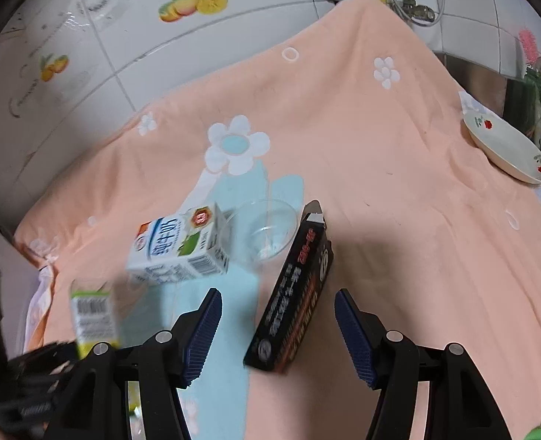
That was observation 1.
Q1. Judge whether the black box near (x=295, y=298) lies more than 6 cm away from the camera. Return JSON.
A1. {"answer": true}

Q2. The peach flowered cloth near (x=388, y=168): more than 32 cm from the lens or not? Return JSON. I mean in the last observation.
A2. {"answer": false}

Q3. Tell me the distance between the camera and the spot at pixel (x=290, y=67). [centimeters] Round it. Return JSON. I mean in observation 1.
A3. {"answer_cm": 28}

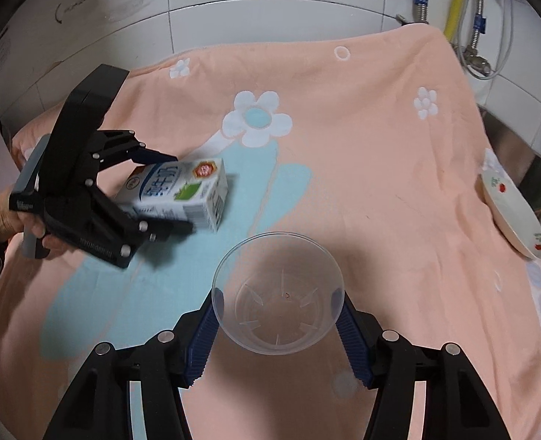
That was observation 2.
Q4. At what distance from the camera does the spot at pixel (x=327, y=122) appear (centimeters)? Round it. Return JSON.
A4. {"answer_cm": 30}

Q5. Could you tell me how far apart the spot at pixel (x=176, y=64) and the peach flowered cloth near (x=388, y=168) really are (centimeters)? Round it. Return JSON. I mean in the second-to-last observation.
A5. {"answer_cm": 33}

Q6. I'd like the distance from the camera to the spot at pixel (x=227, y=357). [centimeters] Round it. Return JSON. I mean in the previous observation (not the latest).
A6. {"answer_cm": 16}

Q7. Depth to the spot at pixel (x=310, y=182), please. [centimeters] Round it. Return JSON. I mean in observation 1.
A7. {"answer_cm": 26}

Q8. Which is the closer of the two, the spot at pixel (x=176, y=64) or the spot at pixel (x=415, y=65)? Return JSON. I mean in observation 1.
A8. {"answer": "spot at pixel (x=415, y=65)"}

